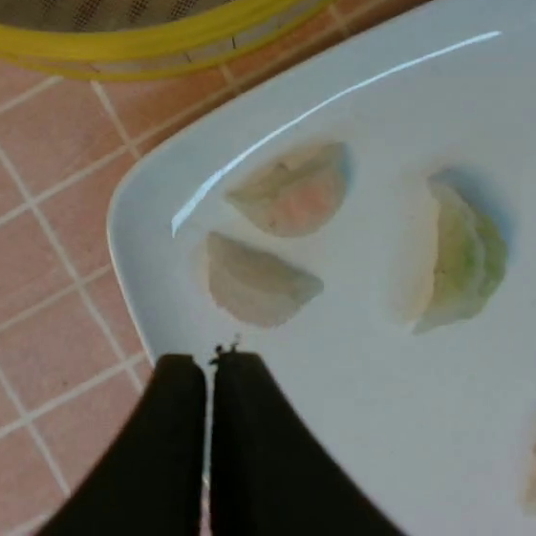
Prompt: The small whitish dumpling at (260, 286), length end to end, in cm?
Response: 4.0 cm.

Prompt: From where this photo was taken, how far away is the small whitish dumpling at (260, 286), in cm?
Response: 33.5 cm.

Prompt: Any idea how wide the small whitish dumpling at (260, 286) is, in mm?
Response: 28 mm.

